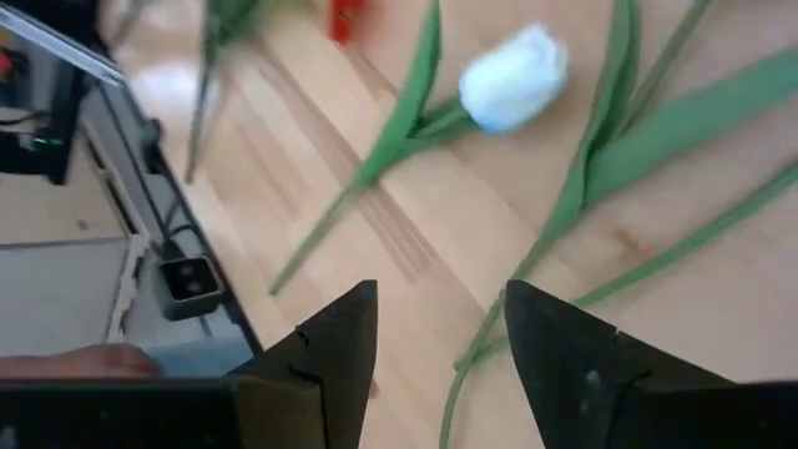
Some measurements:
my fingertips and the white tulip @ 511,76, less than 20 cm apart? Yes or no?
Yes.
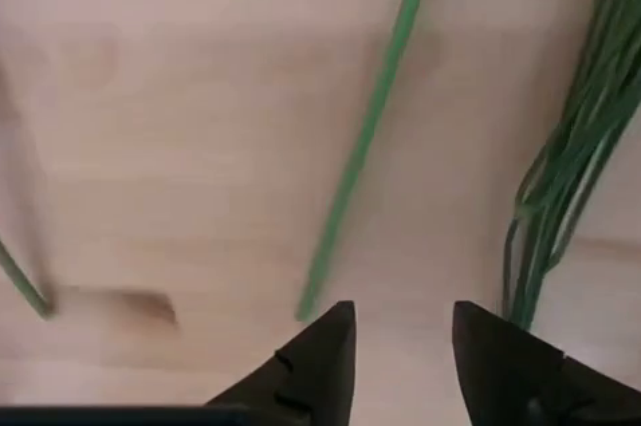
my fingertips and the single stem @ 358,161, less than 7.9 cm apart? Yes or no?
Yes.
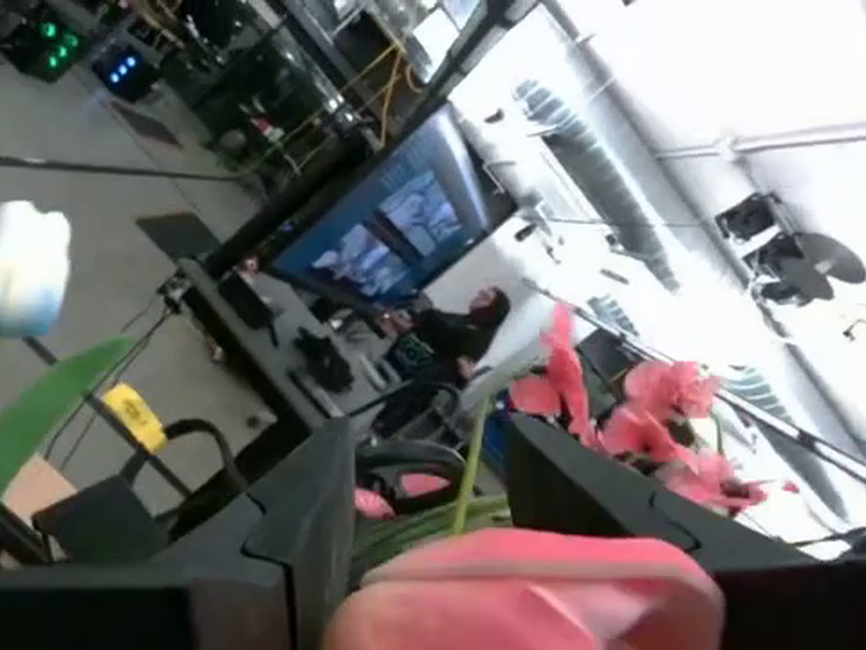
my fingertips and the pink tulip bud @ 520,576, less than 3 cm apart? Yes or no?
No.
